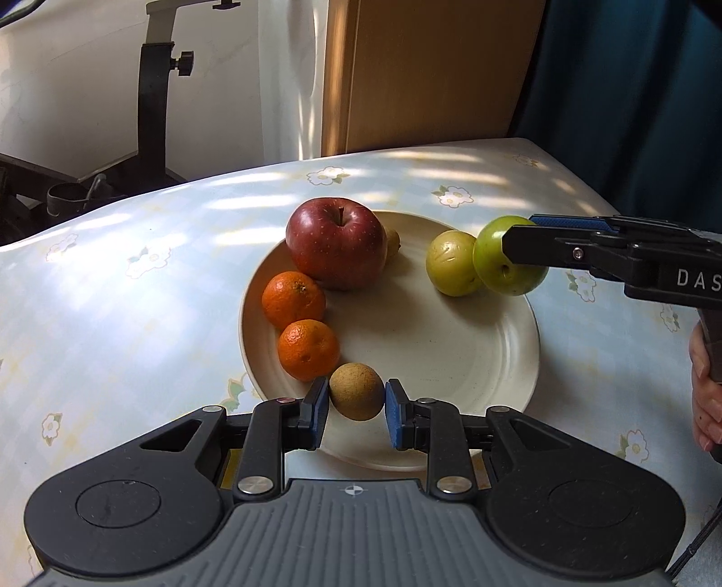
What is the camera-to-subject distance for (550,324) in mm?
245

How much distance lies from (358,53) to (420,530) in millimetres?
418

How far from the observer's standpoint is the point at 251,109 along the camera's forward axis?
0.822 m

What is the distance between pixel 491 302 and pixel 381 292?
8.5 cm

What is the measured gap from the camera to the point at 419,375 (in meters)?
0.208

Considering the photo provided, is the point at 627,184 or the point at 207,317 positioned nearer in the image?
the point at 207,317

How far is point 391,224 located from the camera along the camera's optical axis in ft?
0.872

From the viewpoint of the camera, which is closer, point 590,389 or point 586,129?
point 590,389

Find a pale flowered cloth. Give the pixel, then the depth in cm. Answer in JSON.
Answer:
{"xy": [136, 294], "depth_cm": 22.9}

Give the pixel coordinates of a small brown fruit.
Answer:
[393,242]

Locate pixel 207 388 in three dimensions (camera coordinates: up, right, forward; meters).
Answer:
(-0.052, -0.093, 0.192)

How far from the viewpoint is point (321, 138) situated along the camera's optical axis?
45.4 centimetres

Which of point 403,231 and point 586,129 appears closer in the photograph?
point 403,231

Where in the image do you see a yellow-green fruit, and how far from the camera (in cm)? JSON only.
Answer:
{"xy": [451, 262], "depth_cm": 22.2}

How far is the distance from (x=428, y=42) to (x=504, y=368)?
385mm

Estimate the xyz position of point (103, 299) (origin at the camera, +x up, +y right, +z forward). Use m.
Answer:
(0.005, -0.209, 0.221)

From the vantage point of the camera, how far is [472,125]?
0.456m

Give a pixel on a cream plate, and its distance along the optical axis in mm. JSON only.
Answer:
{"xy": [451, 352], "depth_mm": 219}

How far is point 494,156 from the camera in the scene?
0.421 meters

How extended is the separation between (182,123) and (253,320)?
2.868 ft

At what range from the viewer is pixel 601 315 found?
0.842 ft

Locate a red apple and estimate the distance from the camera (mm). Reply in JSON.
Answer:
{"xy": [336, 244], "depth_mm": 198}
